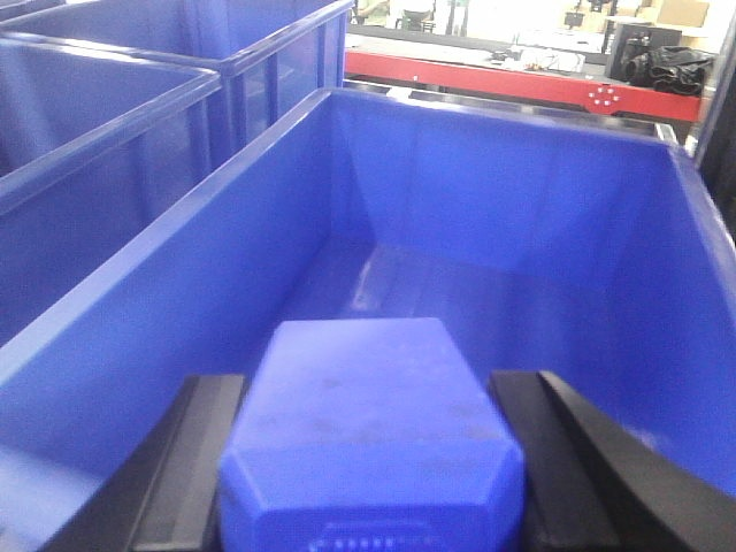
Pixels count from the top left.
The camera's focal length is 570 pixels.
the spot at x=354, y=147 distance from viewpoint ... 60.2 cm
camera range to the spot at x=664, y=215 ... 48.4 cm
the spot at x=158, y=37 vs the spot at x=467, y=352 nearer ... the spot at x=467, y=352
